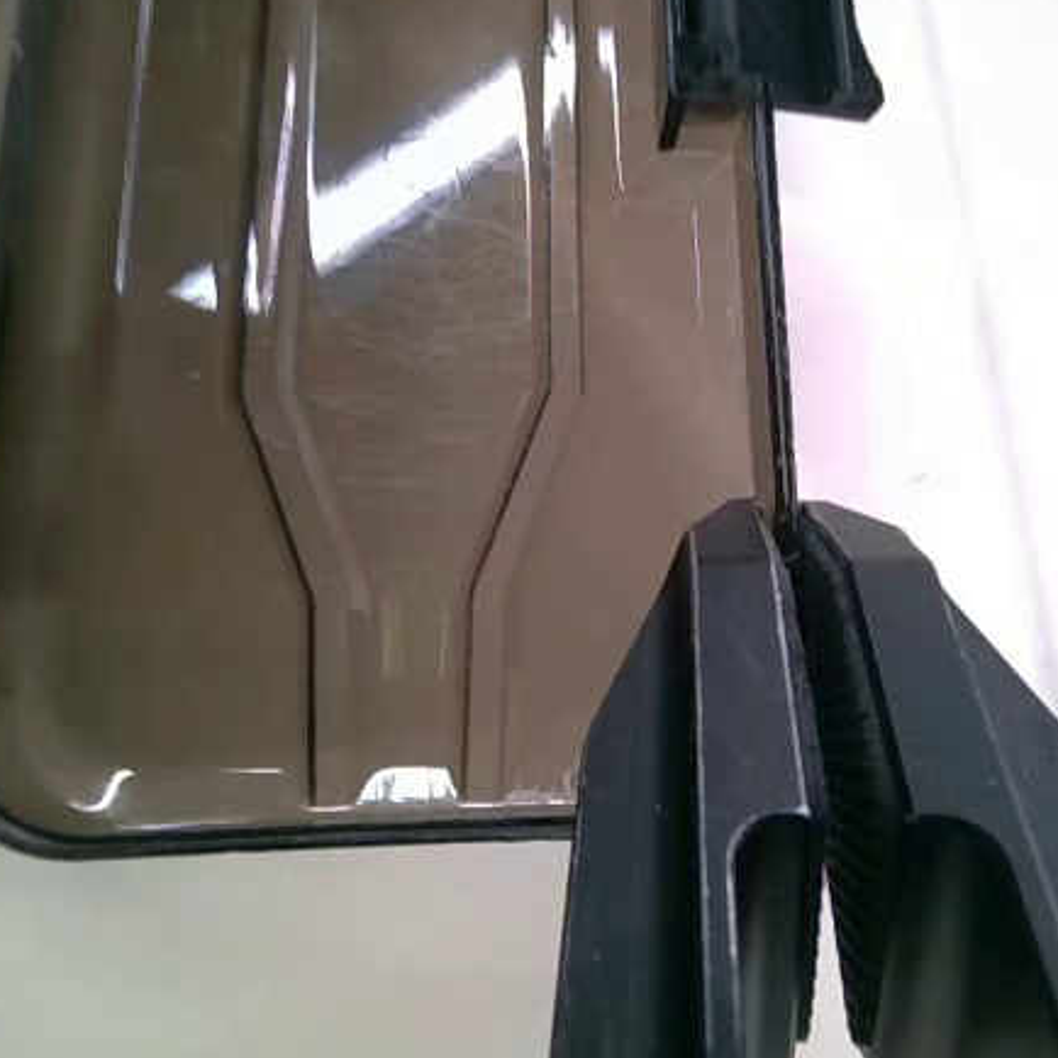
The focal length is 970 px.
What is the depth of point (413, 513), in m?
0.117
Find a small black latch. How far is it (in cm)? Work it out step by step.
Pixel: (764, 6)
Endpoints: (671, 19), (854, 19)
Apparent span = 854 - 671 = 183 px
Real span ≈ 2.2 cm
Distance = focal length · real span / apparent span = 970 · 2.2 / 183 = 11.7 cm
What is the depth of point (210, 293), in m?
0.117
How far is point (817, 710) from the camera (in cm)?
7.1
